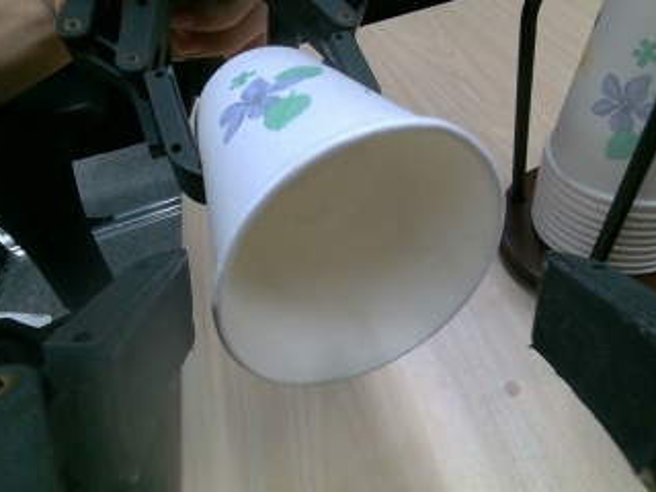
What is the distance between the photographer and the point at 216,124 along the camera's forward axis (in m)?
0.112

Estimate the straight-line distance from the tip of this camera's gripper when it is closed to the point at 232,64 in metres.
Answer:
0.072

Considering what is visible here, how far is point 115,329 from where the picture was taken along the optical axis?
0.207 ft

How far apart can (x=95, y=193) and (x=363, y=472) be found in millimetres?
1608

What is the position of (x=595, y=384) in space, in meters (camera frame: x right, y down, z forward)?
(0.046, 0.024, 0.077)

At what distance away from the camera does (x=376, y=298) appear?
112 mm

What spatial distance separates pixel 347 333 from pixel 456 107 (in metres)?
0.281

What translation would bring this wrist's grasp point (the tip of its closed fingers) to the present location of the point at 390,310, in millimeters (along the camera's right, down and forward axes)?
(8, 10, 0)

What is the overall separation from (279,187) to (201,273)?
0.215m

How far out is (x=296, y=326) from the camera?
10.5cm

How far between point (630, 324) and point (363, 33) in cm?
45.5

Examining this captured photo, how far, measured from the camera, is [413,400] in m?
0.199

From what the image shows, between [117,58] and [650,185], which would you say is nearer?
[117,58]

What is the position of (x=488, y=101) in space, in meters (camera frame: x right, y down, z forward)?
(0.123, -0.111, 0.341)

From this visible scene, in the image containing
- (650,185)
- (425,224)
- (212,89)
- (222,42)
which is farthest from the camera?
(222,42)

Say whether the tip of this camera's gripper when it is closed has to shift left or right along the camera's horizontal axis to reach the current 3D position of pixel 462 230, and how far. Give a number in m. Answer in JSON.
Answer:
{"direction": "right", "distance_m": 0.023}

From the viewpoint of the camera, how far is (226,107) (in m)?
0.113

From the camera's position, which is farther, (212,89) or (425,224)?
(212,89)

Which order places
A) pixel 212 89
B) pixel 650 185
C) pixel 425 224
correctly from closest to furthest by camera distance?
pixel 425 224 → pixel 212 89 → pixel 650 185

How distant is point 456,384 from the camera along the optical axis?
20.0 cm

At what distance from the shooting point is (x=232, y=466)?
19.3 cm

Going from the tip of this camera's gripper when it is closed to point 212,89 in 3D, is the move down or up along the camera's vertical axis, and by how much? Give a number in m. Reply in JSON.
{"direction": "up", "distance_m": 0.052}

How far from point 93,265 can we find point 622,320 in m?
0.515

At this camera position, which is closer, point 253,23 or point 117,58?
point 117,58

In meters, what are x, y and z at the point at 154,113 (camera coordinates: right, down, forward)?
(-0.053, -0.040, 0.135)

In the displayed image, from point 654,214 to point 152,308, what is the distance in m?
0.194

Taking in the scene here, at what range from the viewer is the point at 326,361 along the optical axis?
108mm
